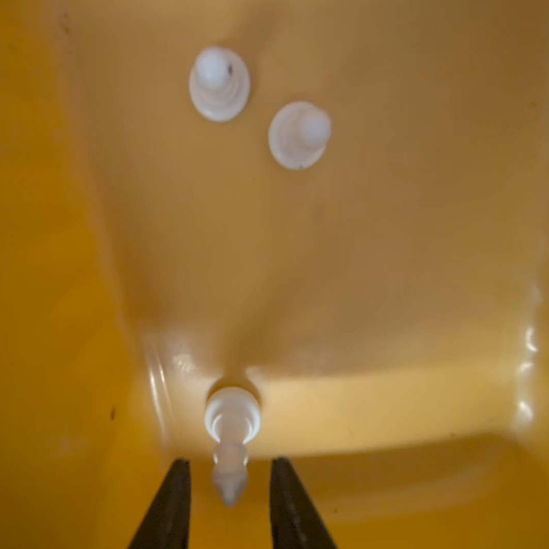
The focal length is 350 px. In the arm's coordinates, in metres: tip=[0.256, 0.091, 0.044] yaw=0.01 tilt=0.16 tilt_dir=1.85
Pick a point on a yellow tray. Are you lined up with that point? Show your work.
Yellow tray: pixel (440, 222)
Spot straight below the gripper: (227, 467)
Offset right in the picture: about 0.063 m
Offset up in the picture: about 0.060 m
Picture right, in the arm's axes = (cos(yaw), sin(yaw)) = (cos(0.01), sin(0.01)) = (1.000, 0.010)
Picture up, in the arm's axes = (-sin(yaw), cos(yaw)) = (-0.010, 1.000)
Move = offset right * picture right + offset up * picture up = 0.063 * (1.000, 0.010) + 0.060 * (-0.010, 1.000) = (0.062, 0.061) m
New position = tip + move = (0.256, 0.091) + (0.062, 0.061) = (0.318, 0.152) m
Length of the move = sqrt(0.062^2 + 0.061^2) = 0.087 m
Lined up (within 0.02 m)? 0.087 >= 0.02, so no
